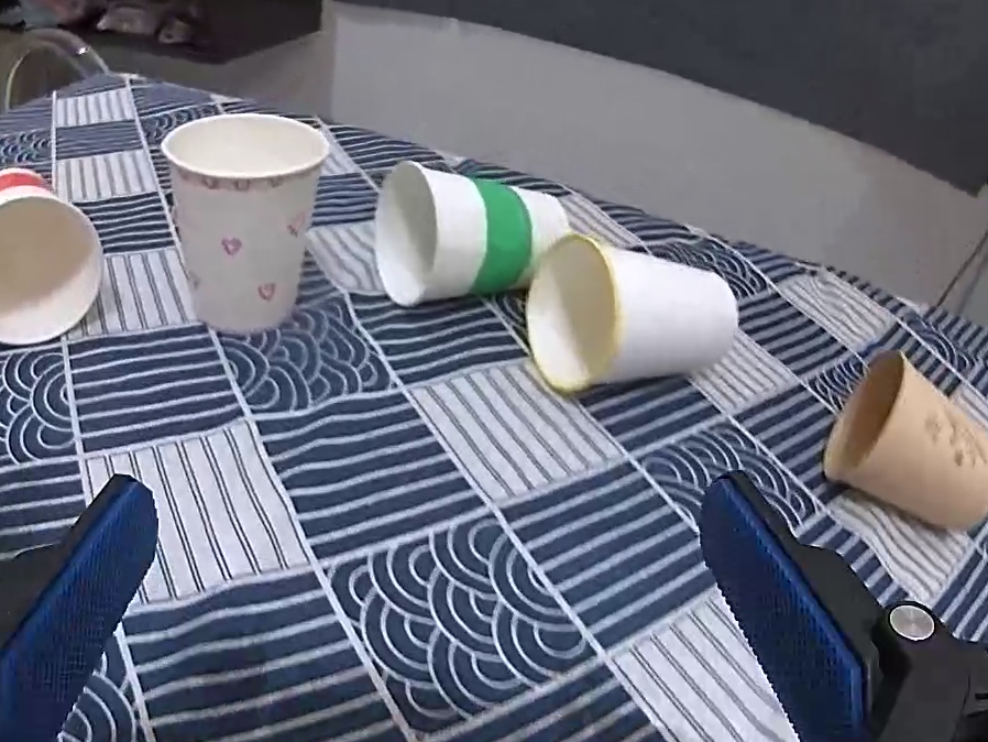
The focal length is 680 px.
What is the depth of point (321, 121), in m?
0.549
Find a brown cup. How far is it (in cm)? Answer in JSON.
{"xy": [901, 444], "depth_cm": 23.7}
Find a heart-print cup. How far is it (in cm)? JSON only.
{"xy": [229, 210], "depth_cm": 27.3}
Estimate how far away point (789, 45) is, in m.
0.840
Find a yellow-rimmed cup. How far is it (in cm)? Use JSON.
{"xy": [607, 315], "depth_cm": 29.3}
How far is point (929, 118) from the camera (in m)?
0.792
